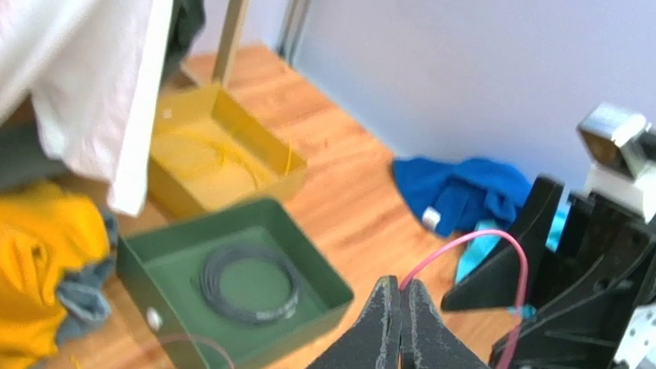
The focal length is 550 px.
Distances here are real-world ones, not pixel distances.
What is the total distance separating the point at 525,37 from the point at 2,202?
699 millimetres

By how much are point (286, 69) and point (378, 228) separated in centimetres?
40.0

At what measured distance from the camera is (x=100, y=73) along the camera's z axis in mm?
447

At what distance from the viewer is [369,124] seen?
1079 mm

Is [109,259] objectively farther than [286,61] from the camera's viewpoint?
No

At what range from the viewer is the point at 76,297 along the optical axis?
53.6cm

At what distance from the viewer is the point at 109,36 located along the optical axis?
424mm

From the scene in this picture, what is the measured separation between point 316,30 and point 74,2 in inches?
28.63

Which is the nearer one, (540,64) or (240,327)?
(240,327)

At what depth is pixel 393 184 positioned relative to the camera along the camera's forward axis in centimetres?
91.7

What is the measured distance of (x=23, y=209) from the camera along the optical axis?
1.704 ft

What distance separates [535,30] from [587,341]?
60.9cm

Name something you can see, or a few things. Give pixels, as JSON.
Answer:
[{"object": "single pink cable", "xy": [465, 237]}]

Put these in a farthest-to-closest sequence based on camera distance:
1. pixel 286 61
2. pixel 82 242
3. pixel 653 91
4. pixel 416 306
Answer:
pixel 286 61 > pixel 653 91 > pixel 82 242 > pixel 416 306

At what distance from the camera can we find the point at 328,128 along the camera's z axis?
976 mm

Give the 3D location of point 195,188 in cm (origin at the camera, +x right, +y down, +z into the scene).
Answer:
(-17.5, 0.7, 77.4)

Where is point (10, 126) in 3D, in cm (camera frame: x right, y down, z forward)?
(-27.3, -4.9, 52.2)

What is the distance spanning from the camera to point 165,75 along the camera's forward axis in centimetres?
49.2
